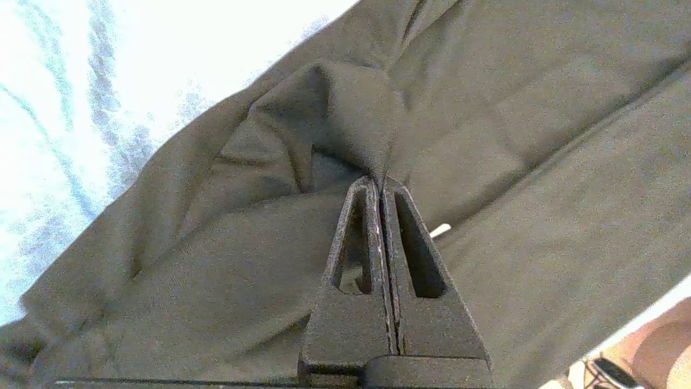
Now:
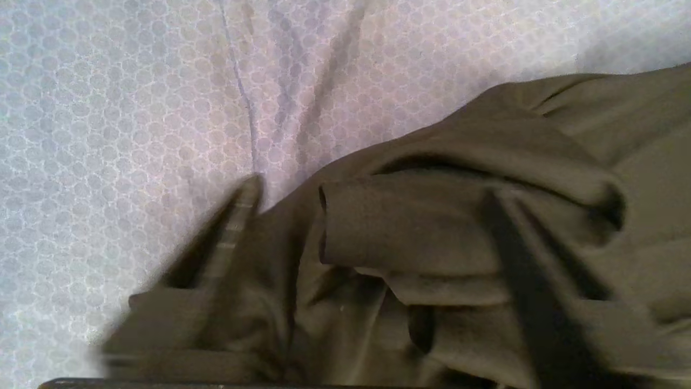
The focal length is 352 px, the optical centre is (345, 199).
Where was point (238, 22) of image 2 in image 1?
out of view
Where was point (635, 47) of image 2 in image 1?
out of view
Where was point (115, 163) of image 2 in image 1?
out of view
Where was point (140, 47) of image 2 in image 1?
out of view
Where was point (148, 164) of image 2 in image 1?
out of view
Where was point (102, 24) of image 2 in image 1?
out of view
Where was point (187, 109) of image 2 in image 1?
out of view
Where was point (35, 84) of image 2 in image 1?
out of view
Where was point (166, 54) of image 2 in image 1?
out of view
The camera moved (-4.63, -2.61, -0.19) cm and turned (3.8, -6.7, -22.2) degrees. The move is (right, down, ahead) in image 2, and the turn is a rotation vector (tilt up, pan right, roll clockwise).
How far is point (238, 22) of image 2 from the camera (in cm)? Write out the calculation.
Match in image 1: out of view, so can't triangulate
Estimated depth ≈ 17.4 cm
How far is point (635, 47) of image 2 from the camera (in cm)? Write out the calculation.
Match in image 1: out of view, so can't triangulate
Estimated depth ≈ 21.5 cm
